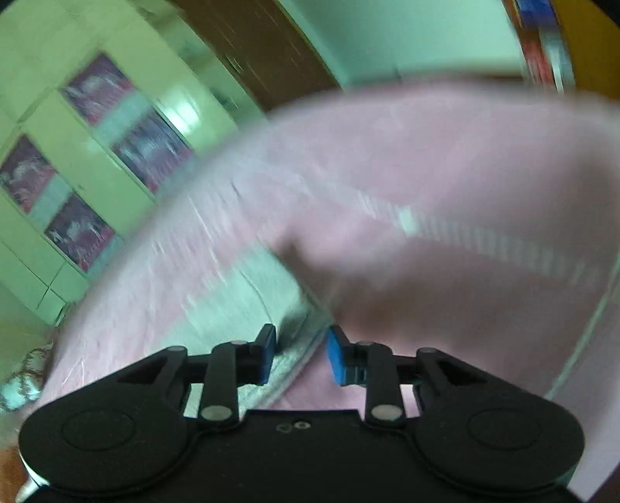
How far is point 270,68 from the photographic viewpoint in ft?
7.055

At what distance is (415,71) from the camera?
1776 millimetres

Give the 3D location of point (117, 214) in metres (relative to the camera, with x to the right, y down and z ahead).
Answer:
(-1.272, -0.332, 1.653)

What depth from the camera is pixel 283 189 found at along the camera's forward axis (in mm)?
393

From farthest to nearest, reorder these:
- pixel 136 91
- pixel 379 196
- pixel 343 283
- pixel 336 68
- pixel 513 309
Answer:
pixel 336 68 > pixel 136 91 > pixel 379 196 > pixel 343 283 > pixel 513 309

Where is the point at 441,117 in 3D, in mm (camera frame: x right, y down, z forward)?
(163, -173, 285)

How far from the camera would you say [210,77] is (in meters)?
1.879

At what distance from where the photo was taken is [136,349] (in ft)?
1.208

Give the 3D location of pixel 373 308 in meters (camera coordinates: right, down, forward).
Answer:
(0.043, 0.028, 0.178)

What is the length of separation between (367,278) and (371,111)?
34.0 cm

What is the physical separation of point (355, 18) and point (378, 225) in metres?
2.425

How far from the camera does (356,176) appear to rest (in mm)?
297

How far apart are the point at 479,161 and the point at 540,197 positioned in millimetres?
72

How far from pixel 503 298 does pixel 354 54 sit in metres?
2.738

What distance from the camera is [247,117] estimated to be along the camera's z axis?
2.129 metres

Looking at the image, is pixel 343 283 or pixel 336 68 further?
pixel 336 68

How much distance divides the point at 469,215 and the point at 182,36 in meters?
2.579

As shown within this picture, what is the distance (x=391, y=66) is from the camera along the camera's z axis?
6.255ft

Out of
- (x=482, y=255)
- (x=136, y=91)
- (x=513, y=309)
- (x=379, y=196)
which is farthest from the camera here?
(x=136, y=91)

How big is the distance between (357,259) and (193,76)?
6.622 feet

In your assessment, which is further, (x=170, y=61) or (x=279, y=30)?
(x=279, y=30)

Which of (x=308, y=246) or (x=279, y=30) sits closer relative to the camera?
(x=308, y=246)

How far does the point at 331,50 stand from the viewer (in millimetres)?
2219
